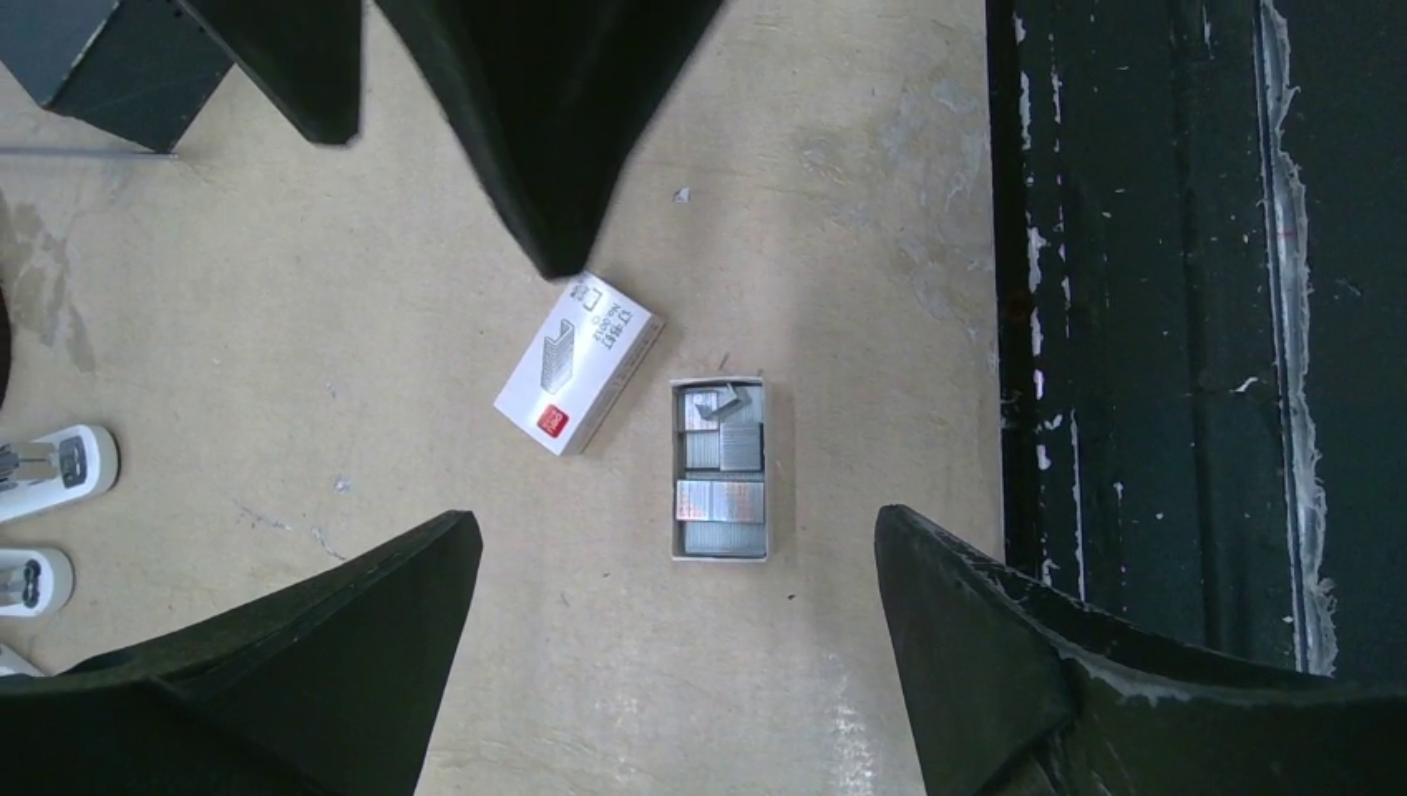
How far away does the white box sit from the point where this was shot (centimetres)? 22.5 centimetres.
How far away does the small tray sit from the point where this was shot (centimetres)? 21.2 centimetres.
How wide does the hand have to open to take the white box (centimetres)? 3.3 centimetres.
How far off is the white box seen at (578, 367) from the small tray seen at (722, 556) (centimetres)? 7.4 centimetres.
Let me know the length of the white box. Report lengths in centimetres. 5.4 centimetres.
